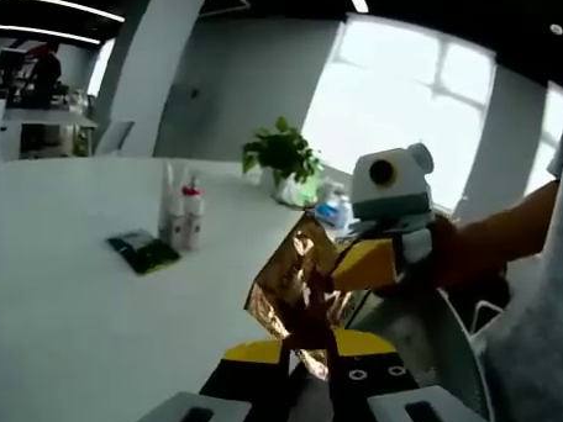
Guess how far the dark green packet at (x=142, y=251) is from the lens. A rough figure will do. about 48 cm
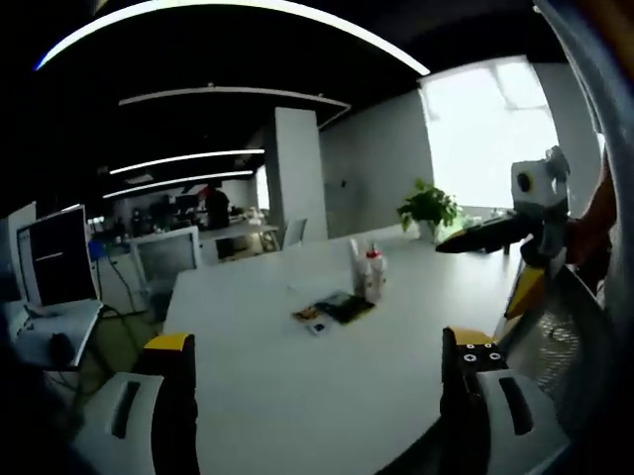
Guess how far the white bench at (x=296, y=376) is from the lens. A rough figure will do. about 31 cm
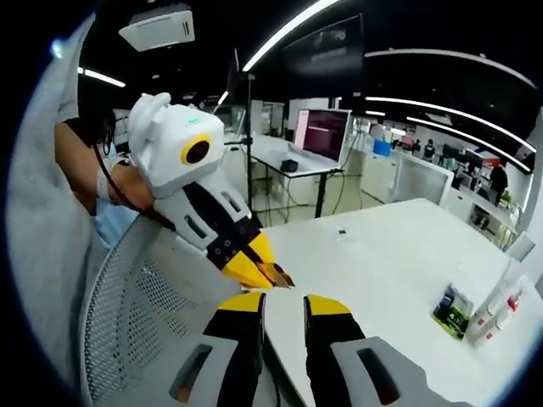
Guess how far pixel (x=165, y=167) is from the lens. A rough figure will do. about 10 cm
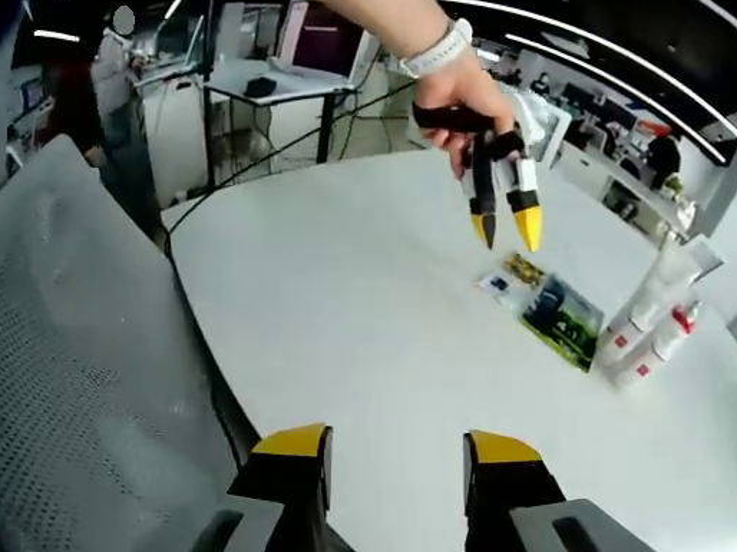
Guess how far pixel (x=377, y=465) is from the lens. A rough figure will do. about 20 cm
